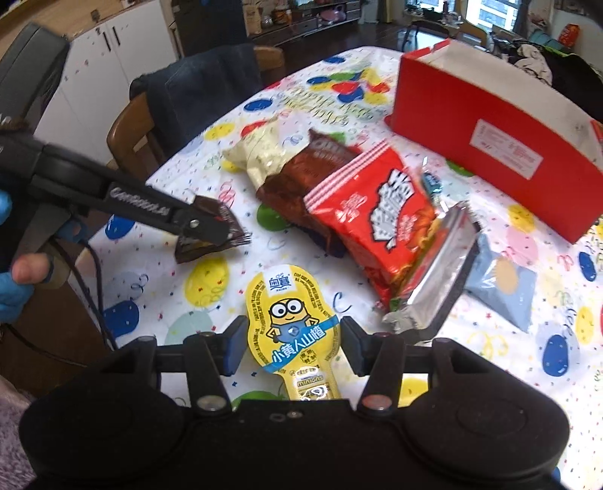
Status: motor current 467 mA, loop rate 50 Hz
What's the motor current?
467 mA
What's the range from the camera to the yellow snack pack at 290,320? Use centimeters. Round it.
15 centimeters.
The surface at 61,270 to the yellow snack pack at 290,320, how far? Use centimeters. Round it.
15 centimeters.
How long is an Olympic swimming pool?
50 meters
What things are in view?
A black gripper, several snack packets, a red box, a patterned tablecloth, chairs and white cabinets.
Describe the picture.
A black gripper holds a yellow cartoon-character package above a party-style table with snack packets and a red box on it.
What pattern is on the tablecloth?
Colorful balloons and squiggles
